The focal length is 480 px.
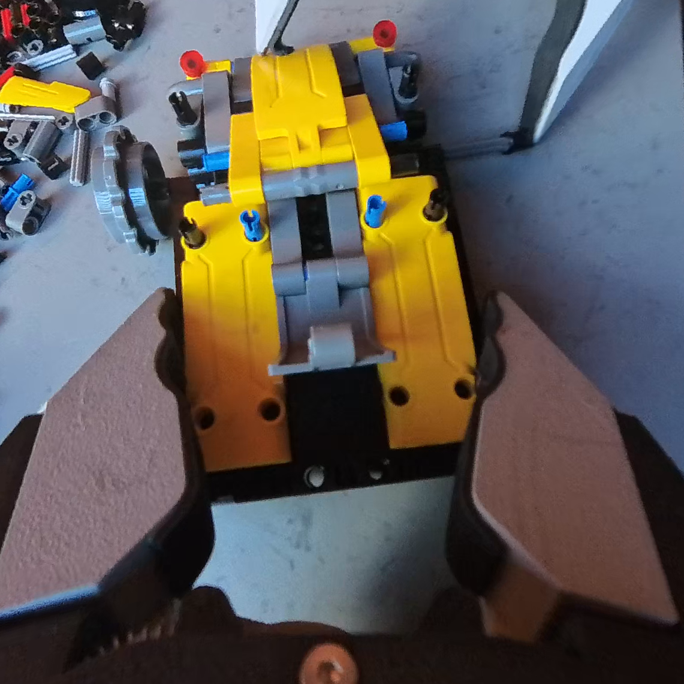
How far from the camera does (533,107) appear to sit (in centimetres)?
15.5

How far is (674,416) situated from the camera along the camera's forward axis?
0.463 ft

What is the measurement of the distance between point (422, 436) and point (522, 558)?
5.1 centimetres

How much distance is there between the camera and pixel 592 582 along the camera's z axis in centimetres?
6.3

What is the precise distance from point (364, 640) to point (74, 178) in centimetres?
18.9

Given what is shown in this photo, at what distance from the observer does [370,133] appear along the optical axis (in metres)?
0.124

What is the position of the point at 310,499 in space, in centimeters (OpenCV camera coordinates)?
(-0.9, 4.8, 14.5)

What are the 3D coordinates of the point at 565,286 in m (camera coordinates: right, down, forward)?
(0.071, -0.017, 0.155)

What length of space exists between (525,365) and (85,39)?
0.719 ft

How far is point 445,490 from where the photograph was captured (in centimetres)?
14.2

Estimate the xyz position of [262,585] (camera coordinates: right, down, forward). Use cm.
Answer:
(-2.3, 7.1, 14.0)

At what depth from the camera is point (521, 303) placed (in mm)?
155

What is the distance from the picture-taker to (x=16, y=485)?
0.242ft

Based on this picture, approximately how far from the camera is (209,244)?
128 mm

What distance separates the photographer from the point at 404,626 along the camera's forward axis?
0.438 feet
